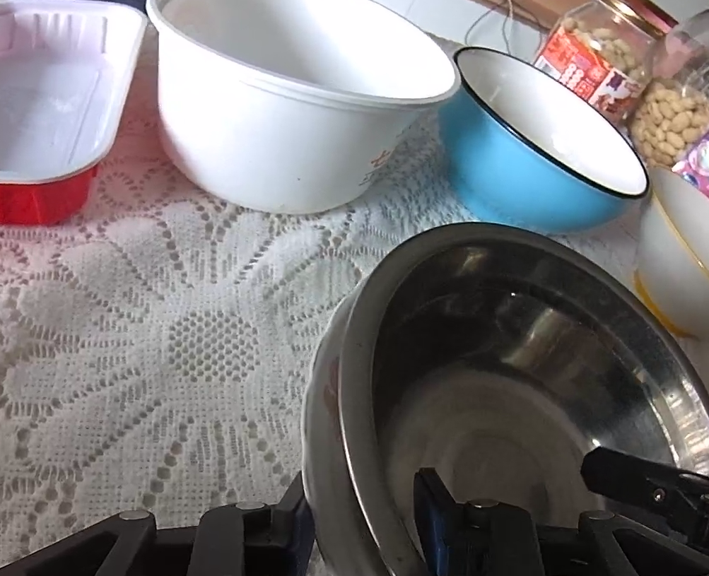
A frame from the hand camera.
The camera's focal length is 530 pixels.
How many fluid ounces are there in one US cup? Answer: There are 8 US fluid ounces in one US cup.
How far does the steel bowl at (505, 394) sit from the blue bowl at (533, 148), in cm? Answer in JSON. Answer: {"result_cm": 12.1}
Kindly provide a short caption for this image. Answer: Assorted bowls on a lace tablecloth
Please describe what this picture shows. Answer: The picture shows several bowls and containers of different colours on a white lace tablecloth, with a metal bowl near the black gripper in the foreground and jars in the background.
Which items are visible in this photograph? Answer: A metal bowl, a blue bowl, a white tub, a red and white tray, a white bowl with a yellow rim, jars, a lace tablecloth and a black gripper are visible.
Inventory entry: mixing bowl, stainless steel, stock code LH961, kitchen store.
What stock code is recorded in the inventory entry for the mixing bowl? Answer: The recorded stock code is LH961.
